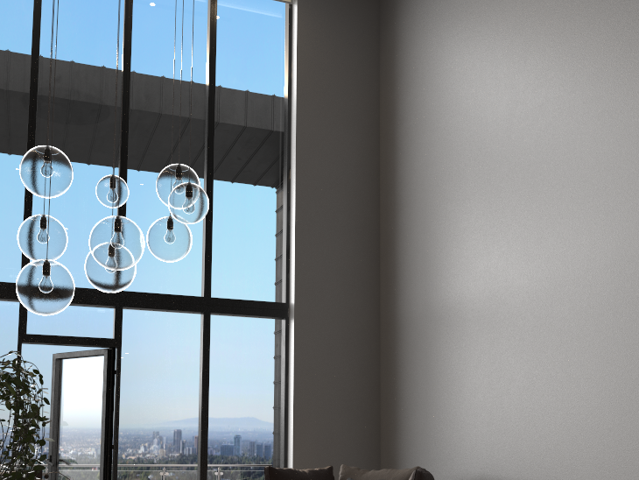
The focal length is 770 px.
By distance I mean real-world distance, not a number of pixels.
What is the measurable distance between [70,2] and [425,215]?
407 centimetres

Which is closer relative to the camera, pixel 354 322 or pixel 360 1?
pixel 354 322

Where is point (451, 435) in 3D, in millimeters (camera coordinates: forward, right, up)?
(6452, 1138, -1673)

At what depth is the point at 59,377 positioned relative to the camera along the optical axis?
24.9 ft

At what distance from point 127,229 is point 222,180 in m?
4.78

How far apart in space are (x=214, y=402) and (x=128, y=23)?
3857 mm

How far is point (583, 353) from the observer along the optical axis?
5065mm

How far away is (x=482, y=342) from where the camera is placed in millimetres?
6194

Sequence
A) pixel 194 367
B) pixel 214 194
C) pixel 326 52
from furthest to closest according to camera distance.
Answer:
pixel 326 52 → pixel 214 194 → pixel 194 367

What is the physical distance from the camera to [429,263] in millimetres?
7191

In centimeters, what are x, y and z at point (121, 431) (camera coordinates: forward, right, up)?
(707, -189, -180)

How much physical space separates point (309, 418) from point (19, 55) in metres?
4.47

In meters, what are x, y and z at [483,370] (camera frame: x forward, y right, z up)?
(6.12, 1.32, -1.04)

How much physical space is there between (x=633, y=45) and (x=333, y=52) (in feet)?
13.3

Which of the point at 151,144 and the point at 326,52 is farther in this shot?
the point at 326,52

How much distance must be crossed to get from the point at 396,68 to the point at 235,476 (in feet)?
14.8

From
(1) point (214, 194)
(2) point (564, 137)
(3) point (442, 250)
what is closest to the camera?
(2) point (564, 137)

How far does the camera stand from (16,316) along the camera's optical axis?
23.0 ft

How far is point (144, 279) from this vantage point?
24.7 ft

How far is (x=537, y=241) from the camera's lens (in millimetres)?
5709

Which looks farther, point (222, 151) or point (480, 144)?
point (222, 151)

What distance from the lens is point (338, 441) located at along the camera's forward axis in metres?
7.54

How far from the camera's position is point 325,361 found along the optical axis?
303 inches
